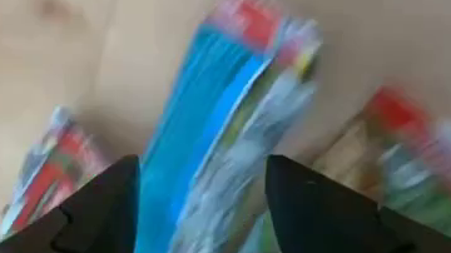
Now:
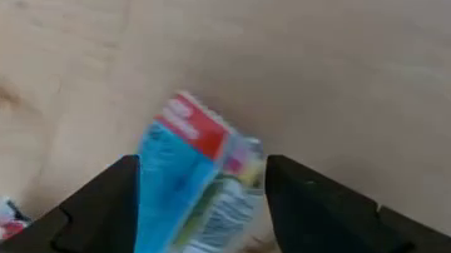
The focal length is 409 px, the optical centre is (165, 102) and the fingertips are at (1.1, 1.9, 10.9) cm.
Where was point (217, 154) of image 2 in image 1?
[269, 45]
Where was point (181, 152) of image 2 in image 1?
[231, 47]
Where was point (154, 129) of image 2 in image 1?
[204, 28]
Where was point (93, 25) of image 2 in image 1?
out of view
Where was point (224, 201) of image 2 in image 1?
[276, 94]
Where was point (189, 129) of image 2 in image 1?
[240, 23]
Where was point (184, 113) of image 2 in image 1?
[236, 8]
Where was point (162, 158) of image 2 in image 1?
[212, 52]
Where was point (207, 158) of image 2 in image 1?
[258, 50]
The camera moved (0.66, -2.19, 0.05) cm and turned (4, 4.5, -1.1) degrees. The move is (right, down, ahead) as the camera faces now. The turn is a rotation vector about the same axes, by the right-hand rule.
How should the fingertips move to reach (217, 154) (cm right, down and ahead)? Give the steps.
Match in image 1: (269, 45)
Lens distortion: small
With the camera's turn undone = (269, 45) rotated by (-4, -4.5, 1.1) degrees = (236, 76)
Parallax in y = 76 - 154 = -78 px
Pixels from centre = 76 - 102 = -26 px
Depth = (focal length * move down - pixels from centre * move ahead) / parallax = (409 * (-2.19) - (-26) * 0.05) / (-78) = (-895.71 - (-1.3)) / (-78) = -894.41 / (-78) = 11.5 cm
Right of the camera = (x - centre x) * depth / focal length = (217 - 165) * 11.5 / 409 = 1.5 cm
Down from the camera = (y - centre y) * depth / focal length = (154 - 102) * 11.5 / 409 = 1.5 cm
From the fingertips = (right, down, depth) - fingertips = (1.5, 1.5, 11.5) - (1.1, 1.9, 10.9) = (0.4, -0.4, 0.6) cm
If I closed now, would that point be between the fingertips? maybe
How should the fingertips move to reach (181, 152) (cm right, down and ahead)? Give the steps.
Match in image 1: (231, 47)
Lens distortion: small
With the camera's turn undone = (231, 47) rotated by (-4, -4.5, 1.1) degrees = (199, 77)
Parallax in y = 77 - 152 = -75 px
Pixels from centre = 77 - 102 = -25 px
Depth = (focal length * move down - pixels from centre * move ahead) / parallax = (409 * (-2.19) - (-25) * 0.05) / (-75) = (-895.71 - (-1.25)) / (-75) = -894.46 / (-75) = 11.9 cm
Right of the camera = (x - centre x) * depth / focal length = (181 - 165) * 11.9 / 409 = 0.5 cm
Down from the camera = (y - centre y) * depth / focal length = (152 - 102) * 11.9 / 409 = 1.5 cm
From the fingertips = (right, down, depth) - fingertips = (0.5, 1.5, 11.9) - (1.1, 1.9, 10.9) = (-0.6, -0.4, 1.0) cm
If I closed now, would that point be between the fingertips? maybe
